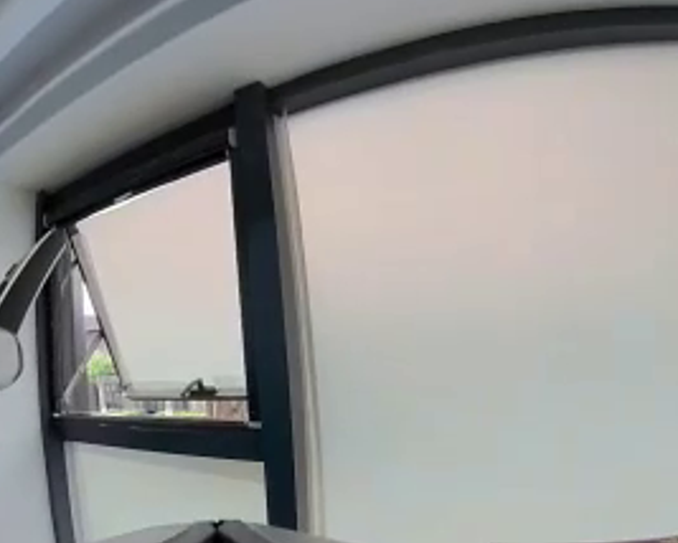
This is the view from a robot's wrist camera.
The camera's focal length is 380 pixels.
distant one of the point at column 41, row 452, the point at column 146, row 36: the point at column 41, row 452
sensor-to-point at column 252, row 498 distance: 85 centimetres
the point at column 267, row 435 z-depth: 79 centimetres
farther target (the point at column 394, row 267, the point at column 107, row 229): the point at column 107, row 229
